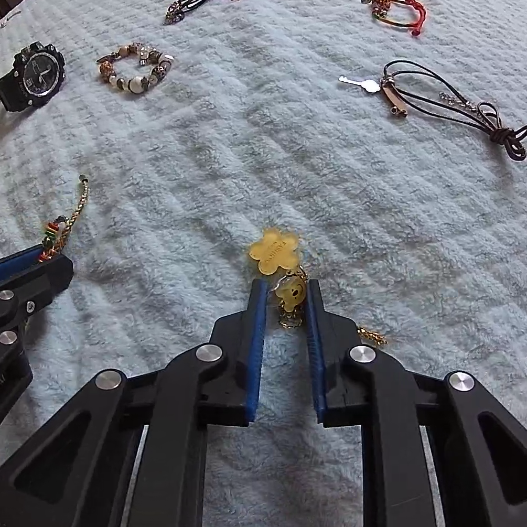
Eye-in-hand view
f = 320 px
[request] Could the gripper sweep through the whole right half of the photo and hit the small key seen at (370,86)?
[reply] Yes
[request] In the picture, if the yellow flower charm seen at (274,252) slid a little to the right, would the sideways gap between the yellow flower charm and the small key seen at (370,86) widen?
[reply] No
